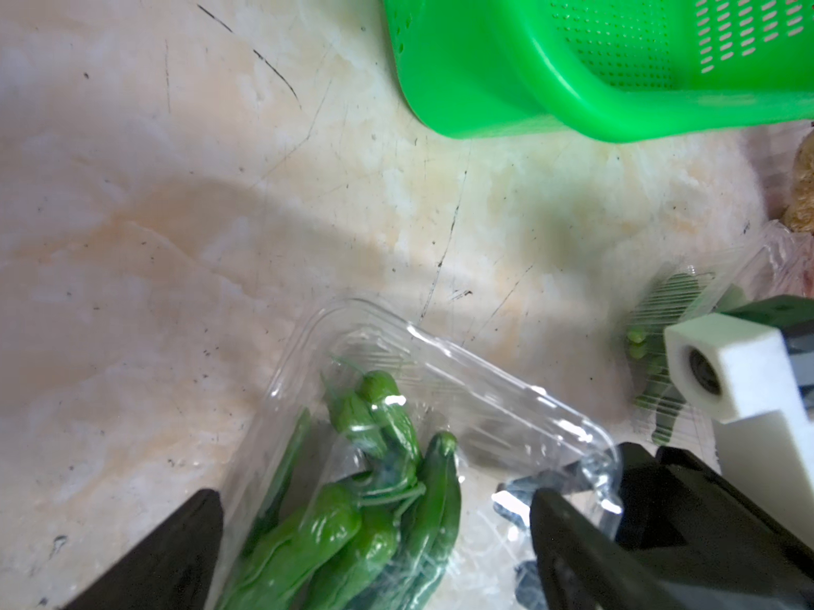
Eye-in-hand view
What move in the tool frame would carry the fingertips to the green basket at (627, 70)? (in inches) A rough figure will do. right: 8 / up: 5 / forward: 10
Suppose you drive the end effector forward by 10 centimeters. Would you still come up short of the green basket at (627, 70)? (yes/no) yes
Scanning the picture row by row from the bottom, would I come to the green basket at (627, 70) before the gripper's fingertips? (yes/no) no
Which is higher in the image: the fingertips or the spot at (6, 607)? the fingertips
